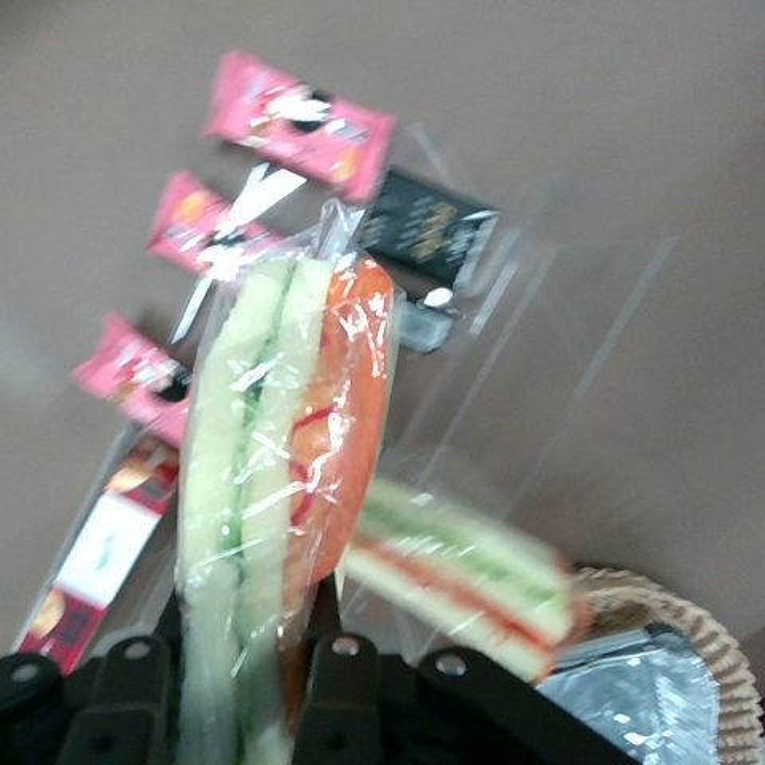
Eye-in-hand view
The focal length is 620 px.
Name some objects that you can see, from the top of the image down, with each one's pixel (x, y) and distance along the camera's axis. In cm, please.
1. pink snack packet: [343, 144]; 40.6 cm
2. pink snack packet: [192, 227]; 41.6 cm
3. black snack packet: [435, 231]; 36.4 cm
4. pink snack packet: [126, 368]; 43.3 cm
5. wicker basket: [619, 600]; 47.9 cm
6. silver foil packet: [649, 690]; 47.3 cm

